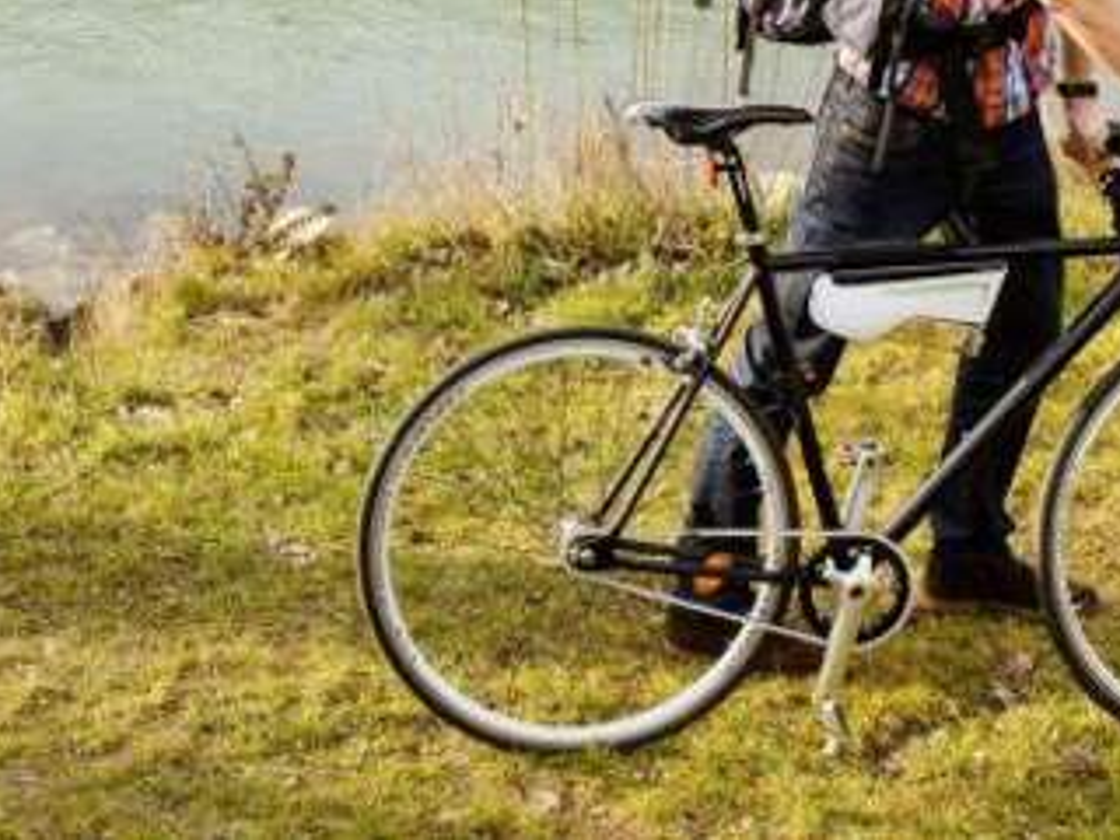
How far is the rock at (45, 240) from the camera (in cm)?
1500.0
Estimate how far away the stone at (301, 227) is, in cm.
1247.3
